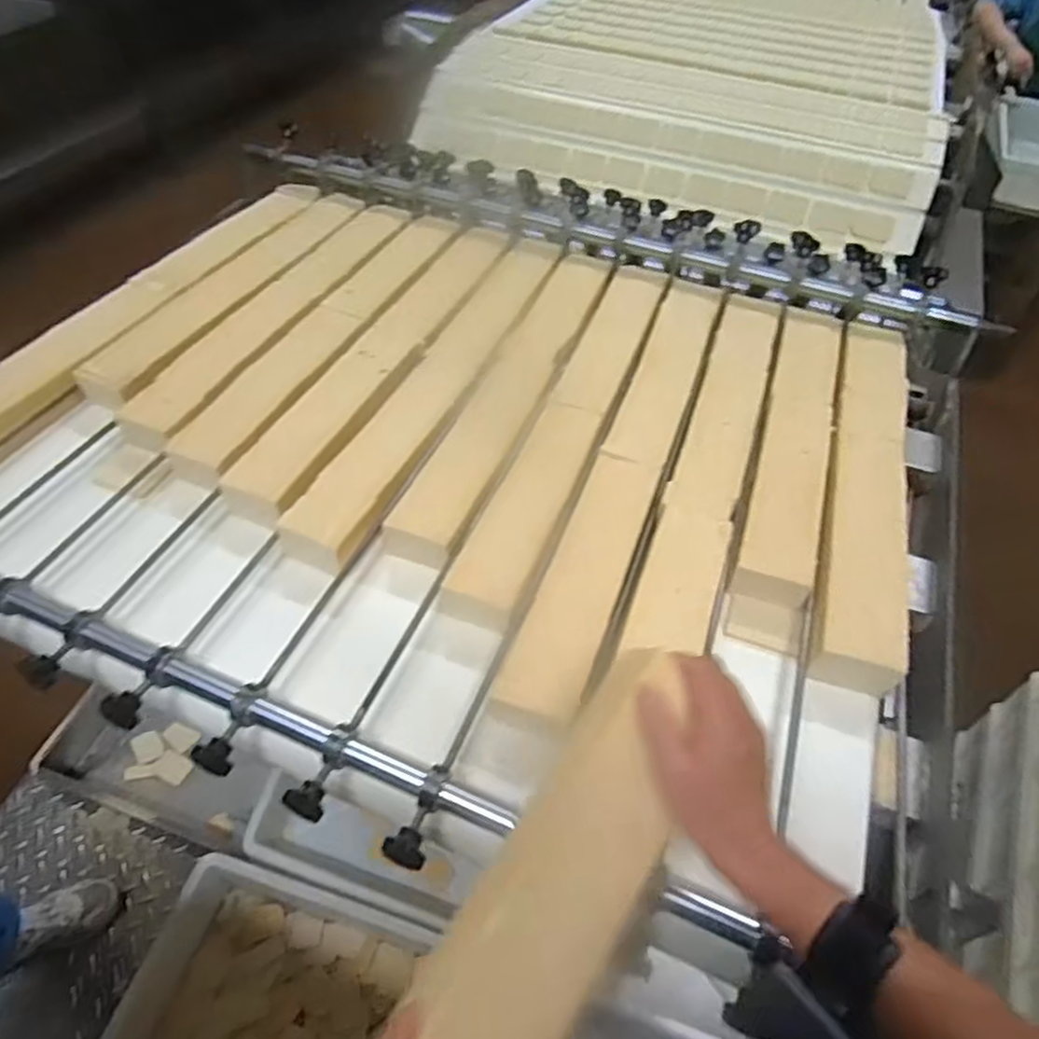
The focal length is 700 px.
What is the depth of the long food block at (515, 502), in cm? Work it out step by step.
Edge pixels: (574, 406), (466, 618)
Real span: about 27.1 cm
Apparent span = sqrt((574 - 466)^2 + (618 - 406)^2) = 238 px
Depth = focal length * real span / apparent span = 700 * 27.1 / 238 = 79.7 cm
